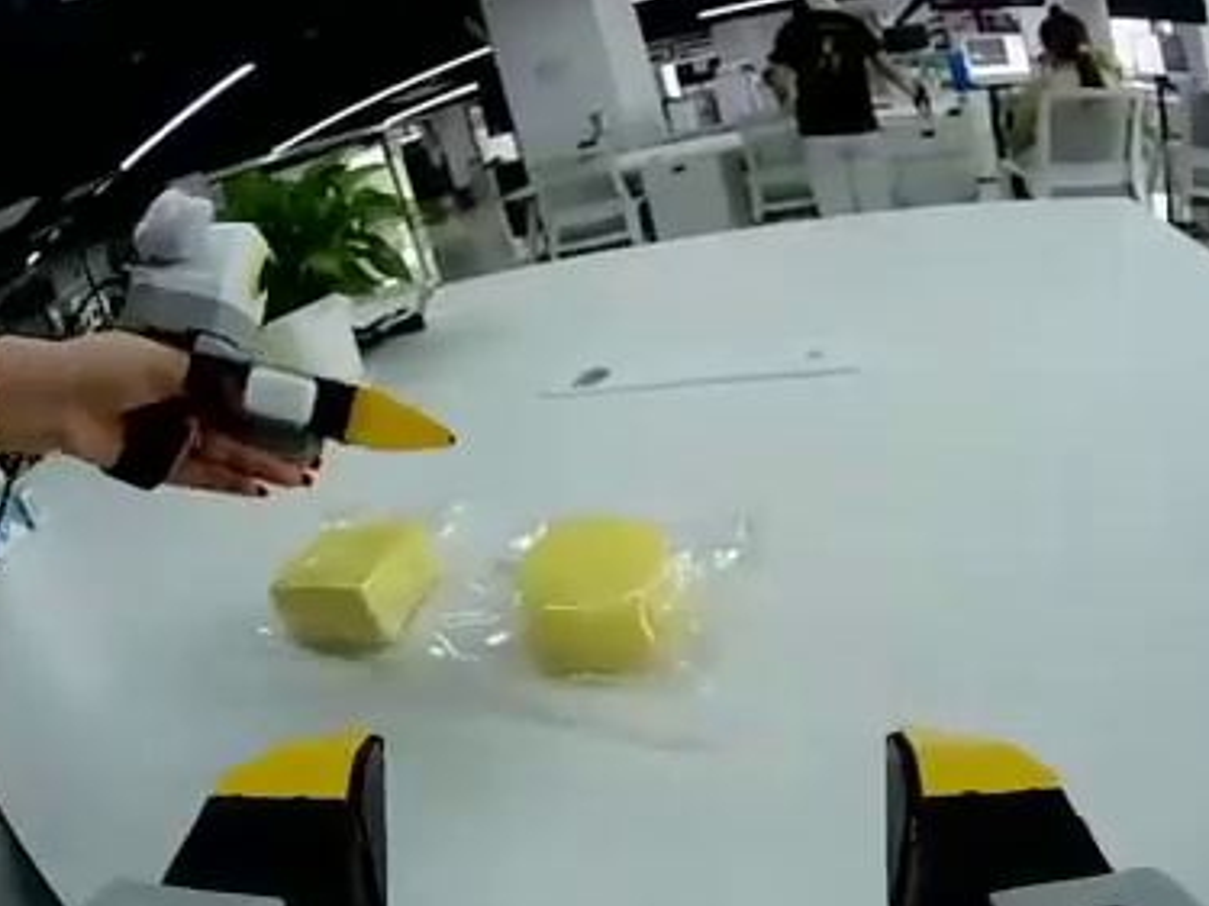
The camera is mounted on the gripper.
Q1. Which is at less depth: the square yellow block at (353, 585) or the rounded yellow silicone block at (604, 601)?
A1. rounded yellow silicone block

Q2. To grasp the rounded yellow silicone block at (604, 601), what opening width is needed (cm)? Roughly is fine. Just the number.
A2. 7

